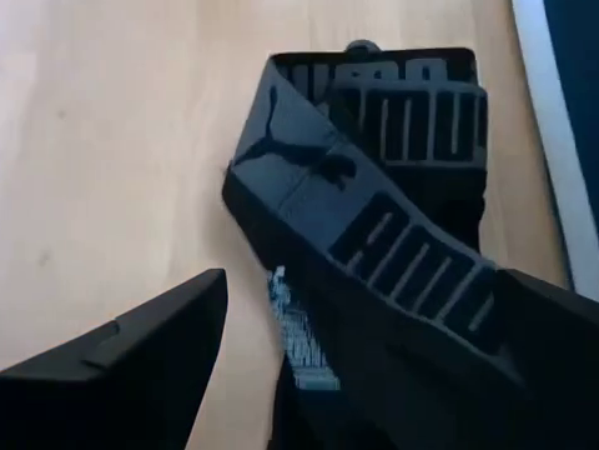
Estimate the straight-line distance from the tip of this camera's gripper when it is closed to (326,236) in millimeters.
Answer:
20

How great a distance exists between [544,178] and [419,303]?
0.465 ft

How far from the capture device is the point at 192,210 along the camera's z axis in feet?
0.455

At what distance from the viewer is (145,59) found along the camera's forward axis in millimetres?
148

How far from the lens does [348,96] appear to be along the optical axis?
13.3cm

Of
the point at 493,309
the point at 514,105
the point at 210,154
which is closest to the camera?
the point at 493,309

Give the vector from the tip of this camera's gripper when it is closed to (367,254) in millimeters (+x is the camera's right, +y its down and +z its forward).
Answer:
(2, -10, 7)

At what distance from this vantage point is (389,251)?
11.4 cm

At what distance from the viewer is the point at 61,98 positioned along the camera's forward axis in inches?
5.33

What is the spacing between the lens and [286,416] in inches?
5.00

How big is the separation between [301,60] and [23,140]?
0.296 ft

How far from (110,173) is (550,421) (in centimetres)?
13.8

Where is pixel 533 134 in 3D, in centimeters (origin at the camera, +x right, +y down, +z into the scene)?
(12.6, -4.9, 20.8)

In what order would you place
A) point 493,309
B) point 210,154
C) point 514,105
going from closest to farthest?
point 493,309 < point 210,154 < point 514,105

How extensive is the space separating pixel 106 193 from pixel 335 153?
0.073 metres

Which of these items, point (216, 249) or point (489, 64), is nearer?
point (216, 249)

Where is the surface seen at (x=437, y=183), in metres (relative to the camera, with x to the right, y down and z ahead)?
(0.048, -0.015, 0.138)

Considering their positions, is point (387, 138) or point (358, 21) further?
point (358, 21)

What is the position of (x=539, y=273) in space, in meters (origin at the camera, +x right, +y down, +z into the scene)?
(0.114, 0.023, 0.183)

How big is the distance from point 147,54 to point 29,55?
3.6 cm

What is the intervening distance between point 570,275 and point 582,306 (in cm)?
13.5

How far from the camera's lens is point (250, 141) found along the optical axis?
0.126 metres

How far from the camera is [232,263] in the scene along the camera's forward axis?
0.452 ft

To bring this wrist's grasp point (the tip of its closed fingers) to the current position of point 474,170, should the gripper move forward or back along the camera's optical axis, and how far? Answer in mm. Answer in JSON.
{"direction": "forward", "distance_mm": 30}

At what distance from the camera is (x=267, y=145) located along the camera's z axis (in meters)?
0.124

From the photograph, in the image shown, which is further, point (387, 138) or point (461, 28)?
point (461, 28)

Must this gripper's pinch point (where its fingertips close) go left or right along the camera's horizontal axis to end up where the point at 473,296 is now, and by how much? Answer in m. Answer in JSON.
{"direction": "right", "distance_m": 0.029}
